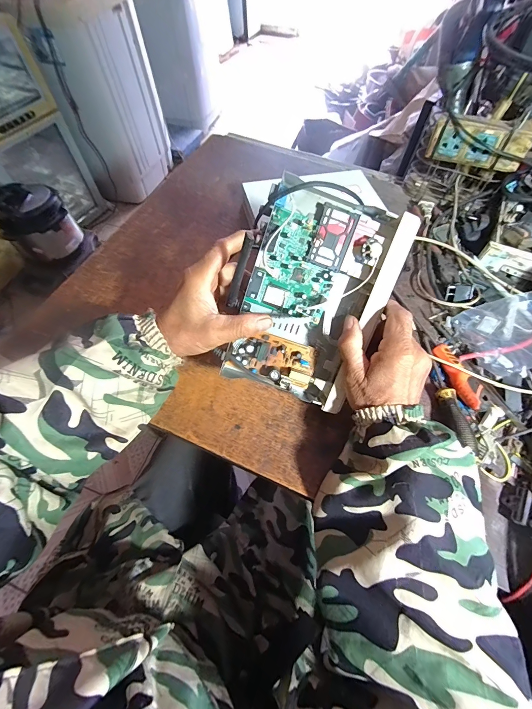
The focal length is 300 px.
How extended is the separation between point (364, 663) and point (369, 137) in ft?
6.559

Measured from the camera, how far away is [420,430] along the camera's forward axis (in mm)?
273

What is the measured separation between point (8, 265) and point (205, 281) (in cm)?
162.0

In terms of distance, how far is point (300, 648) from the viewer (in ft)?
1.435

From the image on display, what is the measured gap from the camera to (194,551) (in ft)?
1.562

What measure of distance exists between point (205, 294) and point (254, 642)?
0.489 meters

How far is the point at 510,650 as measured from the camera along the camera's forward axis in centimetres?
23.5

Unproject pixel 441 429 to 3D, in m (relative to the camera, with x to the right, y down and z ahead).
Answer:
(0.164, 0.070, 0.283)

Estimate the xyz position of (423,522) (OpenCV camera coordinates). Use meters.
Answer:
(0.127, 0.136, 0.246)

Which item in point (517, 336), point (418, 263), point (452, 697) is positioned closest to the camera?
point (452, 697)

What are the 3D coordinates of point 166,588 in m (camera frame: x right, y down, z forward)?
(-0.133, 0.311, 0.404)

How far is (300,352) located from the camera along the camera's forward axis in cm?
35.4

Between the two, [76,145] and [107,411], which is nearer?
[107,411]

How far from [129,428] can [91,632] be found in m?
0.175

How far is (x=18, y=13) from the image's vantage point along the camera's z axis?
1137mm

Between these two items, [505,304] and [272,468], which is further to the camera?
[505,304]

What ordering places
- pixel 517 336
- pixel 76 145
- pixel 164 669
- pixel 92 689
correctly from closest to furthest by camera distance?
pixel 92 689, pixel 164 669, pixel 517 336, pixel 76 145

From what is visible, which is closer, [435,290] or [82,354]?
[82,354]

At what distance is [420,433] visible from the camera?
0.894 feet

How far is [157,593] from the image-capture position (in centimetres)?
40.1

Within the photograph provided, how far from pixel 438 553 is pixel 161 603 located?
0.356 metres

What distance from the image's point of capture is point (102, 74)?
1345 millimetres

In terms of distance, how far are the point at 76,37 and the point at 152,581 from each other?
189.4cm
